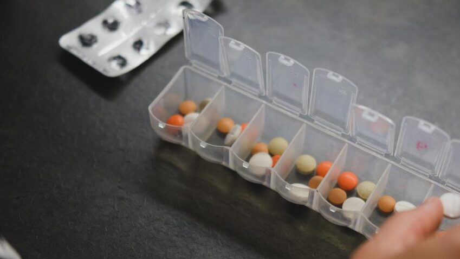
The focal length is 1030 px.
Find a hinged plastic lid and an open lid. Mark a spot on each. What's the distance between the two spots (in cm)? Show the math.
Hinged plastic lid: pixel (202, 41), depth ≈ 44.2 cm
Open lid: pixel (331, 100), depth ≈ 42.8 cm
Offset in the image plane ≈ 6.0 cm
Depth offset = 44.2 - 42.8 = 1.4 cm
Distance = sqrt(offset in the image plane^2 + depth offset^2) = sqrt(6.0^2 + 1.4^2) = 6.2 cm
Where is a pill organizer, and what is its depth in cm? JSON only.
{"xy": [309, 129], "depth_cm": 44.0}
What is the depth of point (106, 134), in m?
0.46
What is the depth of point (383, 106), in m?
0.47
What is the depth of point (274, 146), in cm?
44.4
